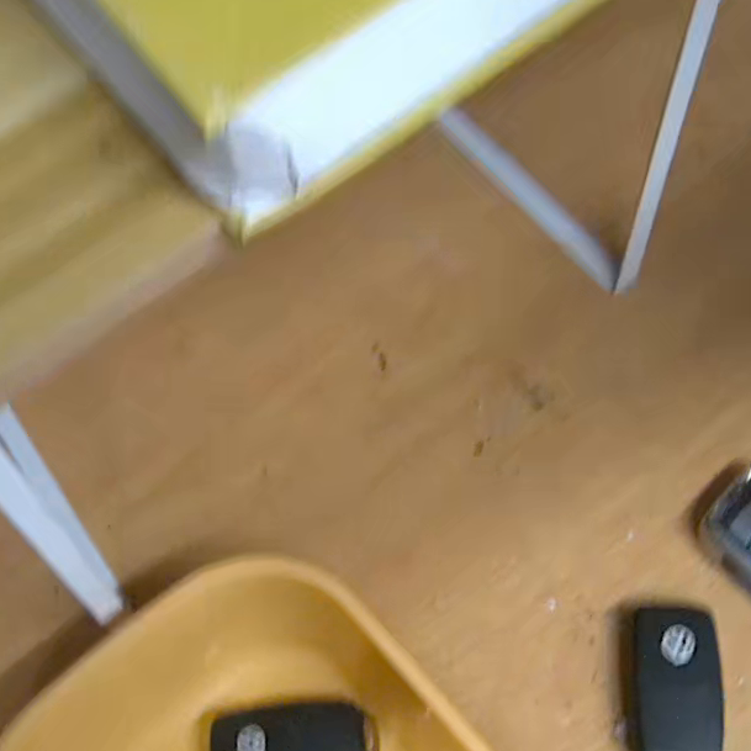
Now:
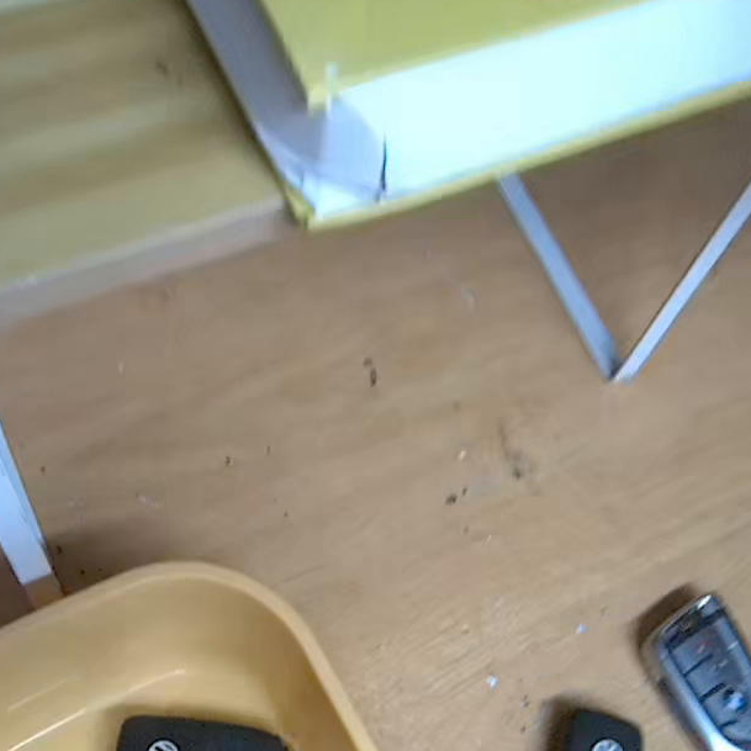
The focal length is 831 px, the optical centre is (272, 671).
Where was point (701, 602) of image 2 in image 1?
[748, 473]
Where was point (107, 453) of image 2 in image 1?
[158, 495]
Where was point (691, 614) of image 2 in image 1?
[740, 488]
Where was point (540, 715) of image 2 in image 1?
[607, 624]
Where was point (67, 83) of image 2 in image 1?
[30, 191]
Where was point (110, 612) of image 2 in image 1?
[174, 625]
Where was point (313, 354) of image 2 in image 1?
[323, 355]
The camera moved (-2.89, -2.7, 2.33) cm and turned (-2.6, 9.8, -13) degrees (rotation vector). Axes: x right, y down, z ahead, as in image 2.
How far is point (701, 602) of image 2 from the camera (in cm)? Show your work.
In image 1: (748, 473)
Lens distortion: small, but non-square pixels can throw off triangulation
Estimated depth ≈ 35.3 cm
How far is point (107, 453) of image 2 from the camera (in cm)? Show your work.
In image 1: (158, 495)
Lens distortion: small, but non-square pixels can throw off triangulation
Estimated depth ≈ 36.2 cm
